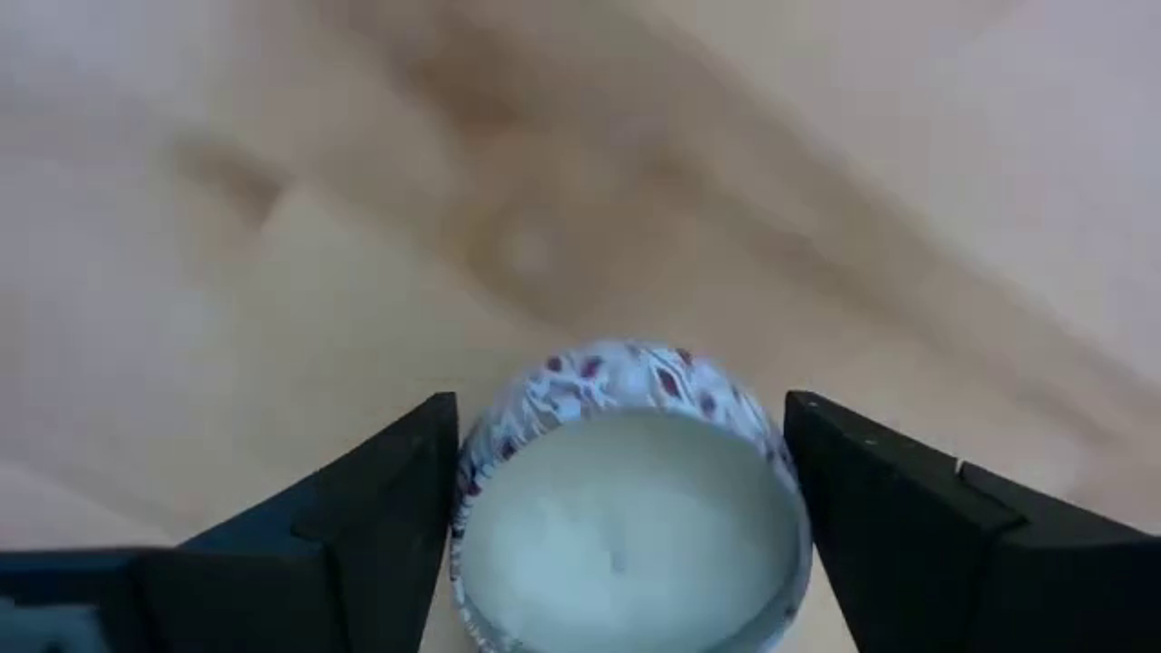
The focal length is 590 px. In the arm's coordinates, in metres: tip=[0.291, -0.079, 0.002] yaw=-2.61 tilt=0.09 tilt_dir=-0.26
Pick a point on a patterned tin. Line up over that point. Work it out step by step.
Patterned tin: pixel (624, 499)
Going straight down, the gripper lands at: (634, 428)
Offset right in the picture ≈ -0.002 m
Offset up in the picture ≈ -0.006 m
Picture right, in the arm's axes = (cos(yaw), sin(yaw)) = (cos(-2.61), sin(-2.61)) = (-0.862, -0.507)
Picture up, in the arm's axes = (-sin(yaw), cos(yaw)) = (0.507, -0.862)
Move = offset right × picture right + offset up × picture up = -0.002 × (-0.862, -0.507) + (-0.006) × (0.507, -0.862) = (-0.001, 0.006) m
Goal = tip + move = (0.291, -0.079) + (-0.001, 0.006) = (0.290, -0.073) m
Length of the move = √((-0.001)² + 0.006²) = 0.006 m
Lined up before the move (within 0.02 m)? 0.006 < 0.02, so yes
